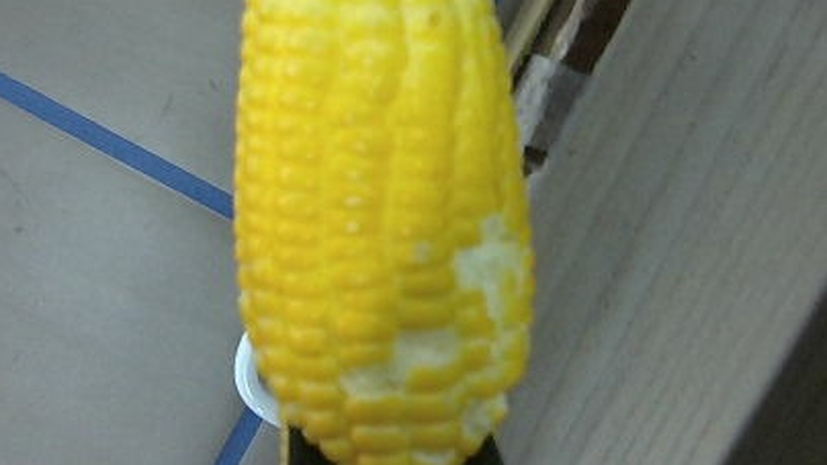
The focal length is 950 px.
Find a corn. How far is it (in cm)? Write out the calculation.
Position in the image: (381, 216)
Edges: (236, 177), (523, 177)
Span in pixels = 523 − 236 = 287 px
Real span ≈ 4.0 cm
Distance from the camera = focal length × real span ÷ span in pixels = 950 × 4.0 ÷ 287 = 13.2 cm
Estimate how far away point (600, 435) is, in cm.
30.4
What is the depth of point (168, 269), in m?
0.424
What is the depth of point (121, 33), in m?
0.411
